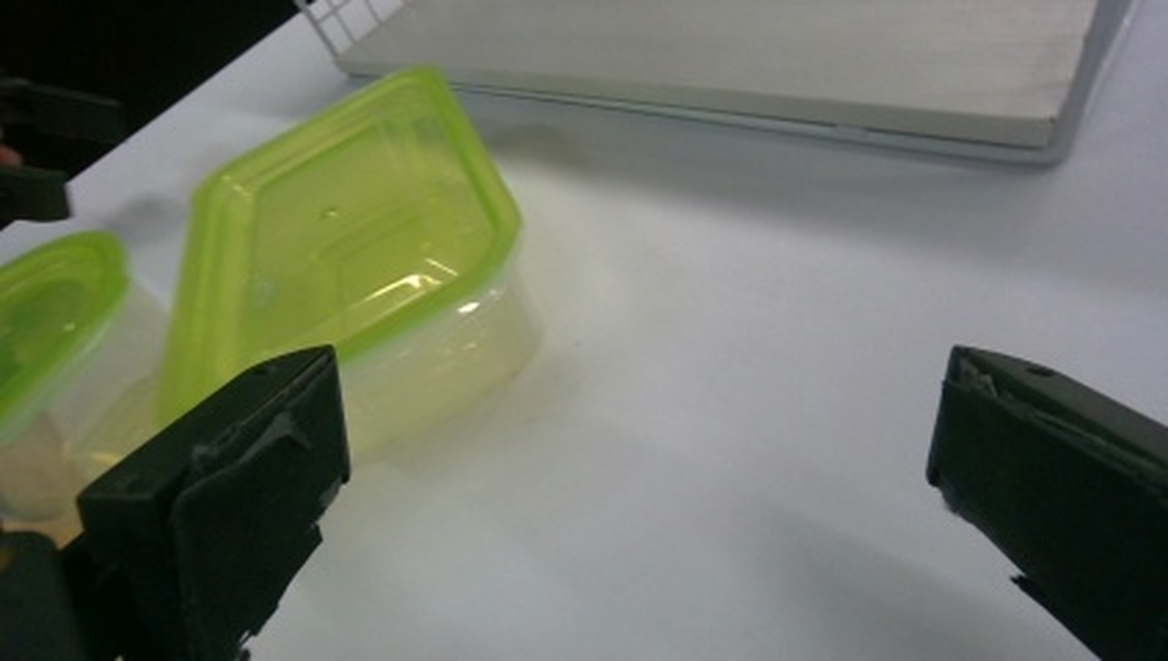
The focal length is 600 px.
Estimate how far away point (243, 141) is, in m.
0.391
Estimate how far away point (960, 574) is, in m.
0.119
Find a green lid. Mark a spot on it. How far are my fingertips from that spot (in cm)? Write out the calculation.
Where the fingertips would meet: pixel (629, 375), depth ≈ 11.2 cm
Green lid: pixel (353, 224), depth ≈ 24.8 cm
Ahead = object depth - fingertip depth = 24.8 - 11.2 = 13.6 cm
Right of the fingertips ≈ -10.4 cm
Down from the fingertips ≈ -5.3 cm
Straight-line distance = √(ahead² + right² + down²) = √(13.6² + (-10.4)² + (-5.3)²) = 17.9 cm
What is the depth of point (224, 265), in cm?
20.6
